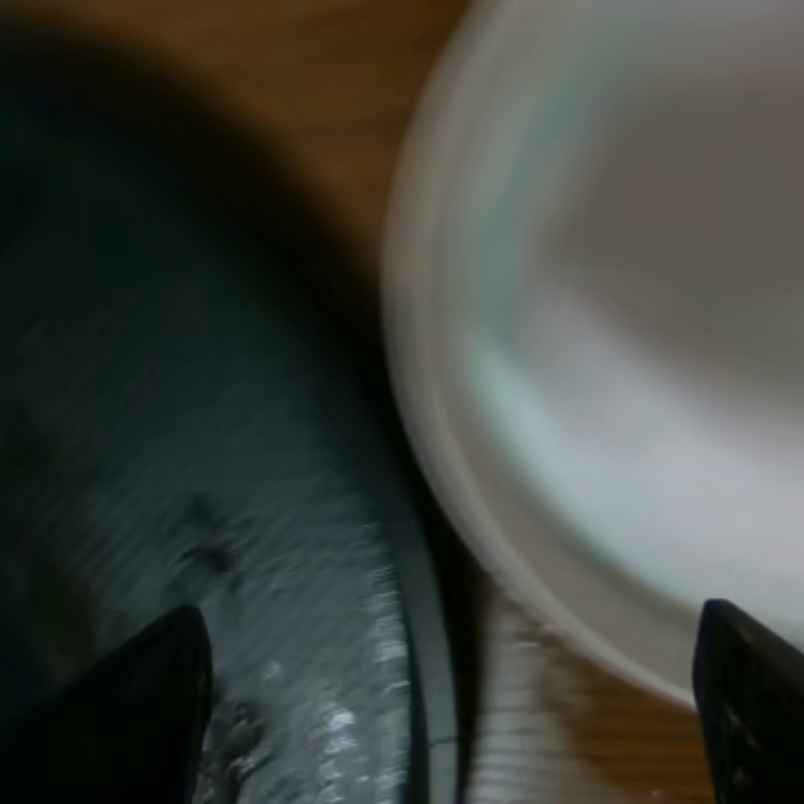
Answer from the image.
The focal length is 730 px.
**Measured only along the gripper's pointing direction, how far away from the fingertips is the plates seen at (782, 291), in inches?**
3.4 inches.

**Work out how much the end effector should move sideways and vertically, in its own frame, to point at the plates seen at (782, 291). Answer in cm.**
7.7 centimetres right, then 2.6 centimetres up.

